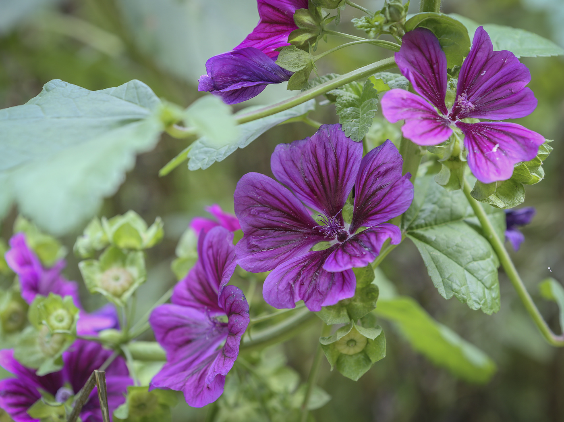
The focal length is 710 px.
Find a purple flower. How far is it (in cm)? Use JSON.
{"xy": [327, 196], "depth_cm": 18.8}
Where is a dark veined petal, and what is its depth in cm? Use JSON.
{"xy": [270, 224], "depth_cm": 18.3}
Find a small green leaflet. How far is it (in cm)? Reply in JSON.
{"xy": [455, 245], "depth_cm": 19.5}
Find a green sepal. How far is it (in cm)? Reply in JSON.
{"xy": [114, 274], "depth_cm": 22.4}
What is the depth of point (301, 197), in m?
0.188
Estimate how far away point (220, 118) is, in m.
0.145
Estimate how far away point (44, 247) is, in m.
0.267
